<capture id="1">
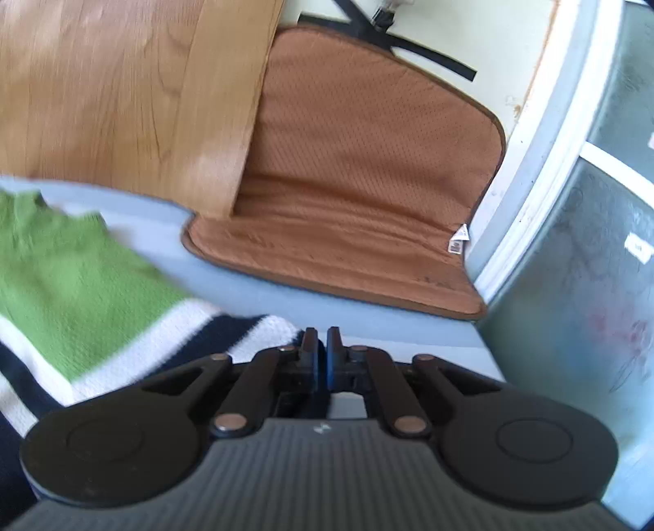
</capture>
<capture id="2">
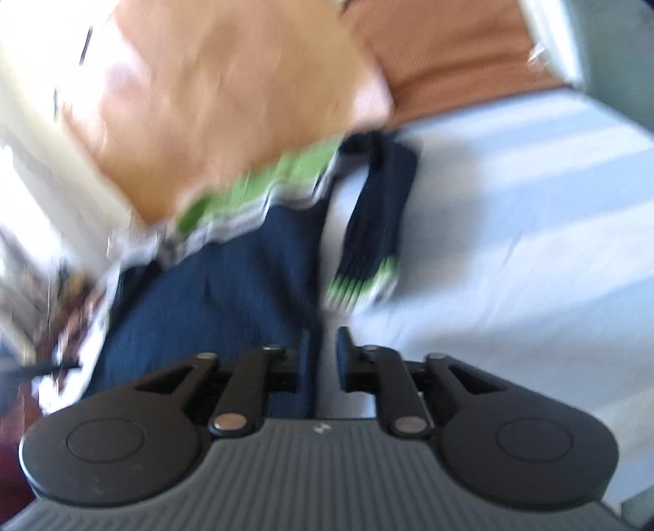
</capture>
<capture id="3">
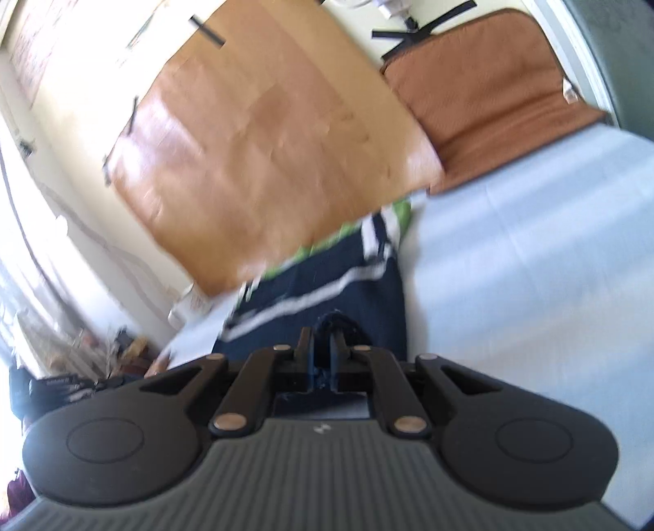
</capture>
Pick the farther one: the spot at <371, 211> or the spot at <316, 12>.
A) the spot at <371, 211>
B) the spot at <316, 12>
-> A
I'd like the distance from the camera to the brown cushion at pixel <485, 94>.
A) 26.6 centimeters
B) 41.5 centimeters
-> B
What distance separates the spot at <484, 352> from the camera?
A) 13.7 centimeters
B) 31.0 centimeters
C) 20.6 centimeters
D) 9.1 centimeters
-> C
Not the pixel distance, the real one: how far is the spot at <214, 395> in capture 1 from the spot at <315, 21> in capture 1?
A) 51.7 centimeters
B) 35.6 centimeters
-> B
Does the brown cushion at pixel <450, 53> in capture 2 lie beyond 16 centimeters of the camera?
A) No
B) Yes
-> B
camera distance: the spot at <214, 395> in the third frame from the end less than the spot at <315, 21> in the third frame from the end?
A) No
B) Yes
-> B
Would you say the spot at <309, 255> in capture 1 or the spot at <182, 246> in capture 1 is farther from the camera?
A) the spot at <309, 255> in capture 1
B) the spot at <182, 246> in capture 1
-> A
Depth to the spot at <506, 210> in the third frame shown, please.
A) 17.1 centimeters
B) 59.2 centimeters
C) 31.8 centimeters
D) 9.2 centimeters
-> C
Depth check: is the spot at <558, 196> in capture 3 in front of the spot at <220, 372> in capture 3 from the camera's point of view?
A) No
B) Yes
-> A
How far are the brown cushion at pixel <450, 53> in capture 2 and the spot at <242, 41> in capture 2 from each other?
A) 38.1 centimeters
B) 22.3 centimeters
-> A
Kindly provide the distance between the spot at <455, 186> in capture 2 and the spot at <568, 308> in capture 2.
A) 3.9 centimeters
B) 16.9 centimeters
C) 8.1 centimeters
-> B
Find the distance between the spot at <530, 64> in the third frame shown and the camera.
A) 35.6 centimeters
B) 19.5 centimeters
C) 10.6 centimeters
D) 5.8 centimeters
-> A
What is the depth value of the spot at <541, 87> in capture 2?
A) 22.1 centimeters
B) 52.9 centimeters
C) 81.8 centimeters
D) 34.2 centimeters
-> D
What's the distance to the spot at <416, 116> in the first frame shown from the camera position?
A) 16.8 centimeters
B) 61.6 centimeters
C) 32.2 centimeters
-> C
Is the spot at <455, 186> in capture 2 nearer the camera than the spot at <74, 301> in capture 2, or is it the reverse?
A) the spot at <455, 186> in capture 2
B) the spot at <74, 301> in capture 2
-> A
